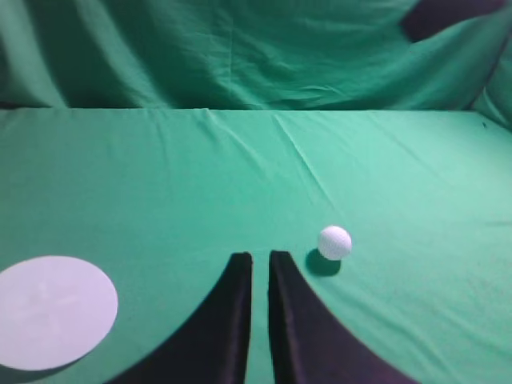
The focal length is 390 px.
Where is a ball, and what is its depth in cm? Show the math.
Position in the image: (334, 242)
Opposite edges: (334, 226), (334, 260)
Apparent size = 260 - 226 = 34 px
Physical size: about 4.0 cm
Depth = focal length * physical size / apparent size = 390 * 4.0 / 34 = 45.9 cm
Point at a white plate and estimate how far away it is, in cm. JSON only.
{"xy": [50, 313], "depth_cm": 35.5}
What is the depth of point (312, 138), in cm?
71.5
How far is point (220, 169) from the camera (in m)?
0.589
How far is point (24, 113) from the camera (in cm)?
62.5
